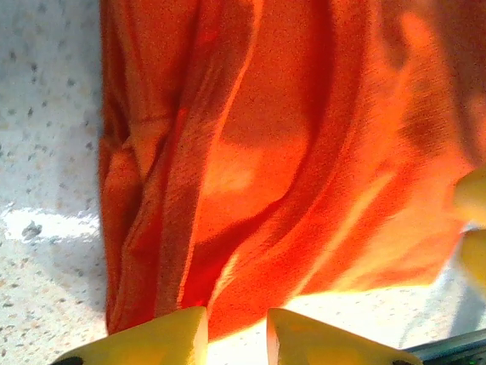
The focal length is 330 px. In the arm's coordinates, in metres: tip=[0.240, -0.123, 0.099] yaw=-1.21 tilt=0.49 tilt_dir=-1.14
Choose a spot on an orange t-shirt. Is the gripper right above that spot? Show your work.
Orange t-shirt: pixel (289, 142)
Where the gripper would land: (177, 240)
Offset right in the image ≈ 0.060 m
Offset up in the image ≈ 0.031 m
Image right, in the arm's axes = (cos(yaw), sin(yaw)) = (cos(-1.21), sin(-1.21)) = (0.353, -0.936)
Image up, in the arm's axes = (-sin(yaw), cos(yaw)) = (0.936, 0.353)
Move = offset right × image right + offset up × image up = 0.060 × (0.353, -0.936) + 0.031 × (0.936, 0.353) = (0.050, -0.045) m
New position = tip + move = (0.240, -0.123) + (0.050, -0.045) = (0.290, -0.168) m
Distance to move = √(0.050² + (-0.045)²) = 0.067 m
Lined up (within 0.02 m)? 0.067 ≥ 0.02, so no
